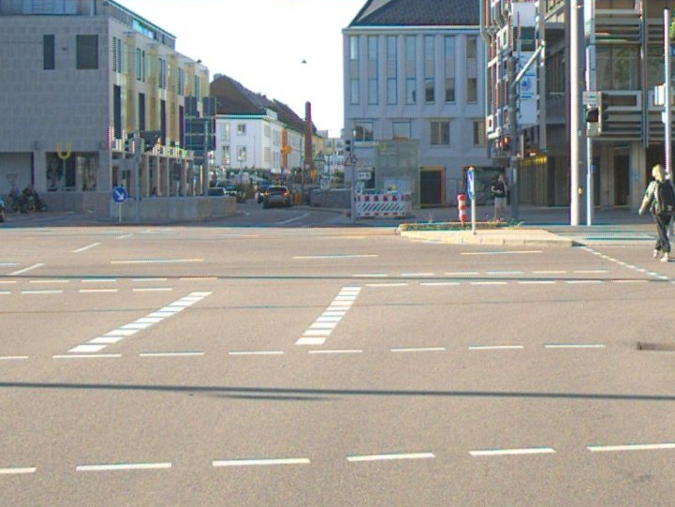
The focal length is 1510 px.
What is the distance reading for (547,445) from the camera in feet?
28.2

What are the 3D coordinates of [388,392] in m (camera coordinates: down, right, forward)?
(0.92, 0.36, 10.62)

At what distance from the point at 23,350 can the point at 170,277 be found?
9055 mm

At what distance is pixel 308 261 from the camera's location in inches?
992

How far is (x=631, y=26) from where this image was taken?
215 ft

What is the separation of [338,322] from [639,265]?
936 cm

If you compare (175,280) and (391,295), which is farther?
(175,280)

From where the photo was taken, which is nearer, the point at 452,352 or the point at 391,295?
the point at 452,352

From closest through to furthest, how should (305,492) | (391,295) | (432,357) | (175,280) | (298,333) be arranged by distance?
(305,492) → (432,357) → (298,333) → (391,295) → (175,280)

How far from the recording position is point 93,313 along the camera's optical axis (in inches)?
676

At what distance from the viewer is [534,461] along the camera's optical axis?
8029 millimetres

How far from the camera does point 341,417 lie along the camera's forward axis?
9613 millimetres

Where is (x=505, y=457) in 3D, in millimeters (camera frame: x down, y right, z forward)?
(1047, 900, 8141)

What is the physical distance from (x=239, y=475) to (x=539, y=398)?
3021 millimetres

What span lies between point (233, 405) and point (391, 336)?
4.19 meters

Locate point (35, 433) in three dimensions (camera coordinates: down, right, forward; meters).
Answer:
(0.99, -1.75, 9.16)

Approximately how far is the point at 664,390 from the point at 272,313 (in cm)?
675

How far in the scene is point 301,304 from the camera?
1796cm

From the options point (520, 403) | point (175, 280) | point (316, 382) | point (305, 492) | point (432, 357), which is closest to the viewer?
point (305, 492)

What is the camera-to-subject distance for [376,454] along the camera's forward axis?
838cm

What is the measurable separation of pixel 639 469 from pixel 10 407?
4271 mm

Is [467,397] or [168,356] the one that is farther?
[168,356]

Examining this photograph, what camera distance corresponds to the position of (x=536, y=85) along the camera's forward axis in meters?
66.2
